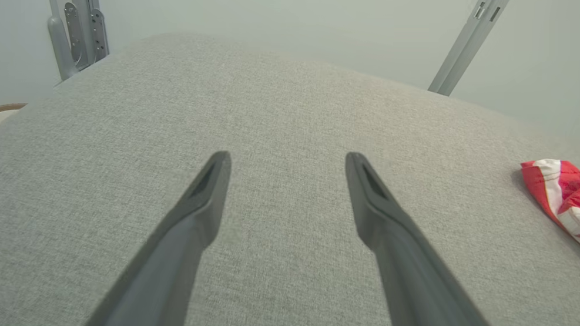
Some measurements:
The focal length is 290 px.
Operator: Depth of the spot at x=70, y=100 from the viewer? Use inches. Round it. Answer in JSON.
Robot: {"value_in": 11}
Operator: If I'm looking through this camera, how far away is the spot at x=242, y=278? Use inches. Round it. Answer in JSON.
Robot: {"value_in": 7}
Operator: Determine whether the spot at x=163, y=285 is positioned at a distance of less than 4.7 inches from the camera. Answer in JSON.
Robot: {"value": true}
